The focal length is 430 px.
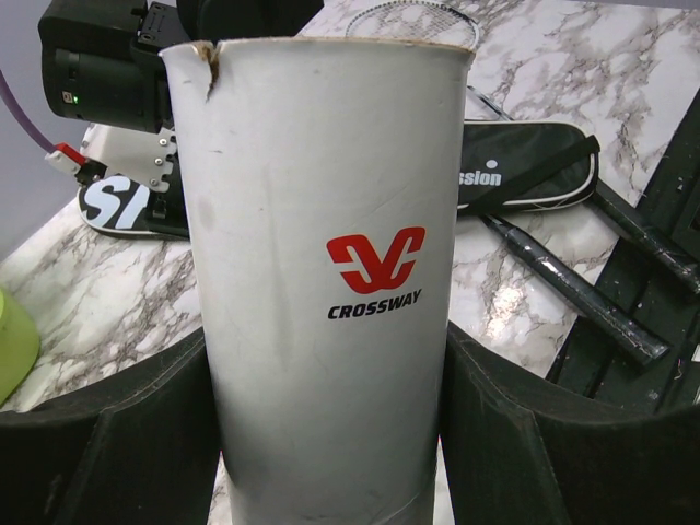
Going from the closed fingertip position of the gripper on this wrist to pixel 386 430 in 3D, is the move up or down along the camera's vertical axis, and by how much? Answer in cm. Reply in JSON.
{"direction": "down", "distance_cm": 1.8}

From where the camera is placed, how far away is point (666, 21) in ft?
1.80

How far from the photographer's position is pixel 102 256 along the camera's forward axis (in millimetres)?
577

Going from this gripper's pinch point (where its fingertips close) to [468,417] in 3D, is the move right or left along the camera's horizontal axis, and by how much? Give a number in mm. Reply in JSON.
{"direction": "right", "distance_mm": 32}

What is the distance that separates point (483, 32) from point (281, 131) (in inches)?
26.93

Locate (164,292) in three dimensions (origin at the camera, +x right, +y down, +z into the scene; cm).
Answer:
(-22.7, 3.0, 51.3)

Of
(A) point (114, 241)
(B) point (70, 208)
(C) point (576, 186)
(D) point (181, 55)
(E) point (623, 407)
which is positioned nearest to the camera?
(D) point (181, 55)

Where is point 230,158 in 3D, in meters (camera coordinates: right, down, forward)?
(-0.022, -0.020, 0.077)

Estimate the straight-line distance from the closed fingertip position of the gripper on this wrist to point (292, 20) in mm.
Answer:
165

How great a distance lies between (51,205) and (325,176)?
2.477 feet

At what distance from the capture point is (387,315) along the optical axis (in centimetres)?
8.7

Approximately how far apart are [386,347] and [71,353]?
21.13 inches

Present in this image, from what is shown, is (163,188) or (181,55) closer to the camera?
(181,55)

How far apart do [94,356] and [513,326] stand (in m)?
0.46

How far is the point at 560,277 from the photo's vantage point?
1.229 ft

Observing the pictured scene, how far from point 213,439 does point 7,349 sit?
18.99 inches

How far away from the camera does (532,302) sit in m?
0.39

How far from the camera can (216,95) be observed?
0.07 meters

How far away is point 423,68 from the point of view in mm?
75

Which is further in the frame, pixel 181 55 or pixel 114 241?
pixel 114 241

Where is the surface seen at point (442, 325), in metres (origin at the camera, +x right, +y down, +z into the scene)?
(0.022, 0.014, 0.104)

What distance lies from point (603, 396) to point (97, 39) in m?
0.42

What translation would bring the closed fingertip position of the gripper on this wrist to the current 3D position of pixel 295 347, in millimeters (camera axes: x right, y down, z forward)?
(-5, -3, -64)

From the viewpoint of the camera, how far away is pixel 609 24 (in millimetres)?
573

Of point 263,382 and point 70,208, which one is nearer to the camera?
point 263,382

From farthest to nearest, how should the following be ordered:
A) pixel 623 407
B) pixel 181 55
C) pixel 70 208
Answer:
pixel 70 208 → pixel 623 407 → pixel 181 55

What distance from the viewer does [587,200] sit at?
42.5 cm
